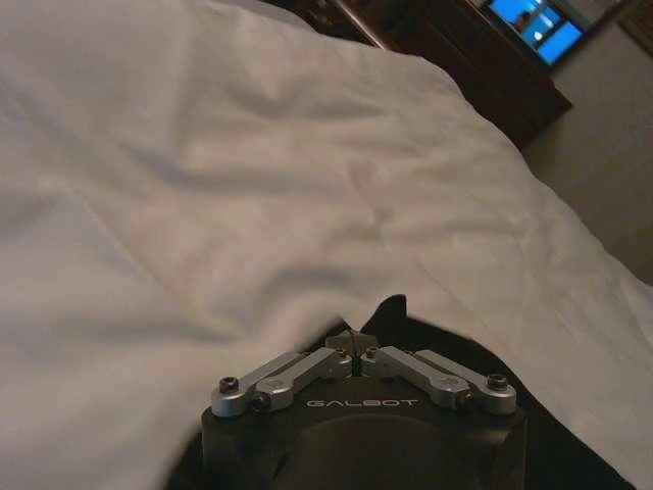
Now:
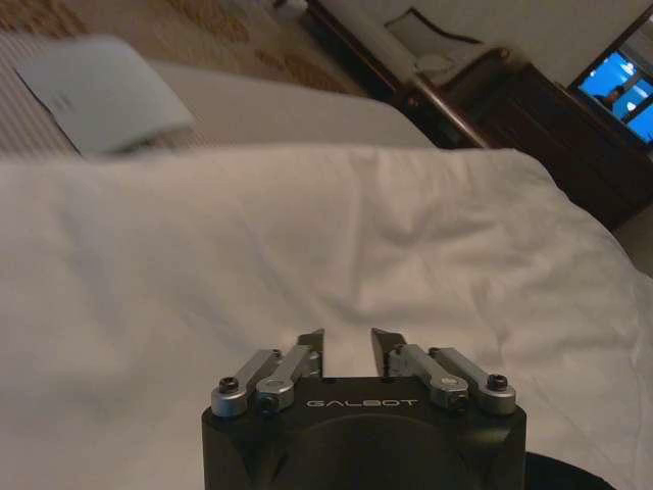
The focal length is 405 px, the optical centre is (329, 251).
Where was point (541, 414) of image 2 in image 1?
[418, 287]
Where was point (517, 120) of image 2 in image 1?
[432, 42]
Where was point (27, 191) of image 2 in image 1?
out of view
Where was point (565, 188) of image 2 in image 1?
[478, 111]
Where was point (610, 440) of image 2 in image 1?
[493, 312]
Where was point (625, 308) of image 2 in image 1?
[521, 203]
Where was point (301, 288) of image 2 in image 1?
[80, 128]
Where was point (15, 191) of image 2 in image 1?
out of view
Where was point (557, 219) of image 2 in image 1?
[462, 125]
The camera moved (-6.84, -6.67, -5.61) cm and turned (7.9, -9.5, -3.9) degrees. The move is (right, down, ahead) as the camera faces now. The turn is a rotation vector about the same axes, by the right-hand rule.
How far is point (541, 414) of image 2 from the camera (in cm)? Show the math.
Match in image 1: (418, 287)
Lens distortion: small
Without the rotation = (418, 287) rotated by (-7.9, 9.5, 3.9) degrees = (490, 357)
Parallax in y = 357 - 414 = -57 px
Pixels from centre = 357 - 251 = 106 px
Depth = (focal length * move down - pixels from centre * move ahead) / parallax = (405 * (-6.67) - 106 * (-5.61)) / (-57) = (-2701.35 - (-594.66)) / (-57) = -2106.69 / (-57) = 37.0 cm
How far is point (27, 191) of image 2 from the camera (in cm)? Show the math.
Match in image 1: out of view, so can't triangulate
Depth by eye: about 18.8 cm
